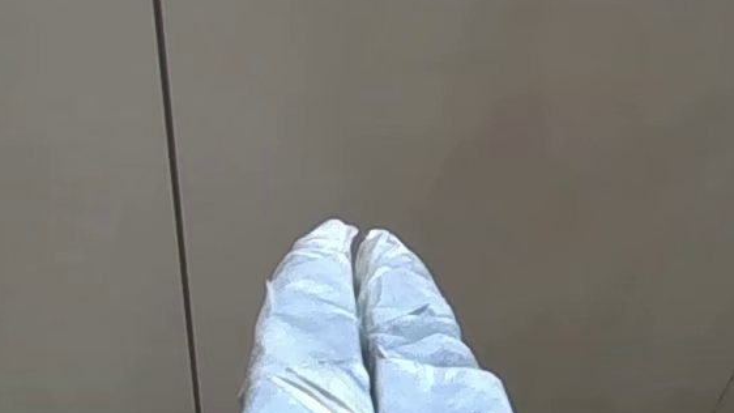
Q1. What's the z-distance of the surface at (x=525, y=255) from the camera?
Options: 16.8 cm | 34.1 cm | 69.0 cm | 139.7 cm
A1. 69.0 cm

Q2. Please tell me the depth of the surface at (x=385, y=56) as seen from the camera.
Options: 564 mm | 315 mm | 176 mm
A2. 564 mm

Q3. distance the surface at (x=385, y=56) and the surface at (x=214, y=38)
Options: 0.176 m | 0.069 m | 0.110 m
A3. 0.110 m

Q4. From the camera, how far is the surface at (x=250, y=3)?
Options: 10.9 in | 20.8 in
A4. 20.8 in

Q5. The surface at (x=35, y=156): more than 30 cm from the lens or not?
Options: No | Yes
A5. Yes

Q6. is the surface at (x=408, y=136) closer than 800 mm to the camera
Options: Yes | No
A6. Yes

